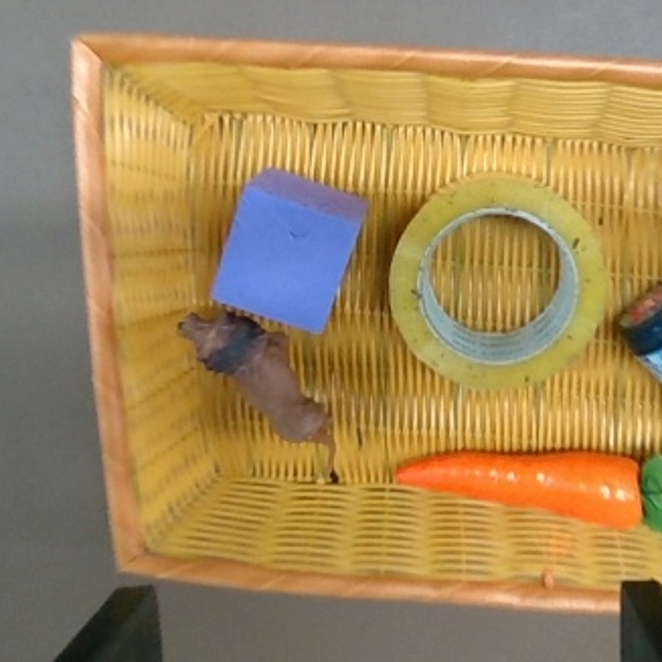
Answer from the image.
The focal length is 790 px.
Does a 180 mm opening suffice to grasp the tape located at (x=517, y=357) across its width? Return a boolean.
True
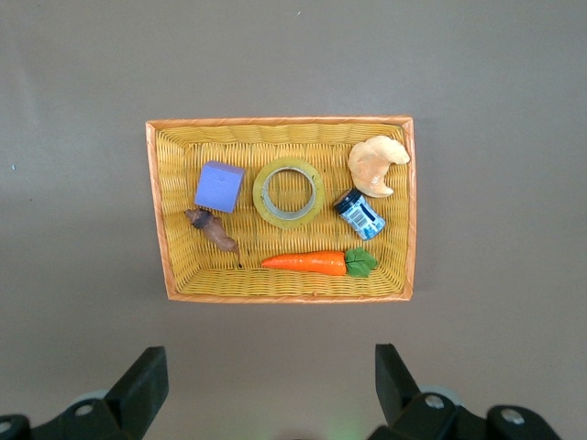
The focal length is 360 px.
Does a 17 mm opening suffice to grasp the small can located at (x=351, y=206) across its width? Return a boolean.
False
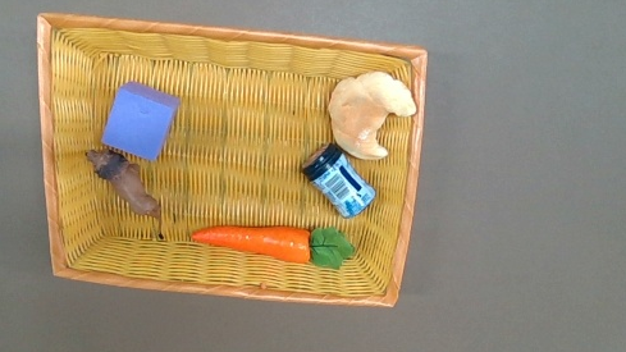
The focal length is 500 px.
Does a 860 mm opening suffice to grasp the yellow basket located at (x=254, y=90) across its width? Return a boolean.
True
